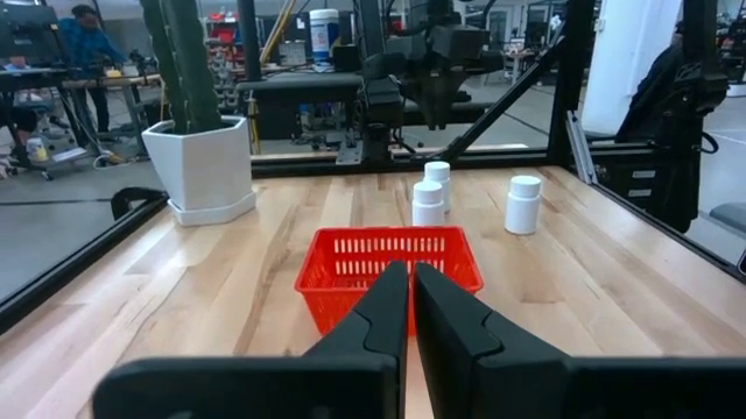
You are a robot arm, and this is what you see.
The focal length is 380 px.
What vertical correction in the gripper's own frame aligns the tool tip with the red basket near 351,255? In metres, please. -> Move 0.122m down.
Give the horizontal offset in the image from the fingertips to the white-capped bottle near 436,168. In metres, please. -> About 0.071m to the right, I think.
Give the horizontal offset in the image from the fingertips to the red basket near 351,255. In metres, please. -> About 0.037m to the left, I think.
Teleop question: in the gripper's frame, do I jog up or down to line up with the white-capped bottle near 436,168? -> It's down in the gripper's frame.
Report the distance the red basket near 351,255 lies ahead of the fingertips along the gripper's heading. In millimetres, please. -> 262mm forward.
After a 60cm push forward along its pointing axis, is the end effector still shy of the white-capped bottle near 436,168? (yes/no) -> no
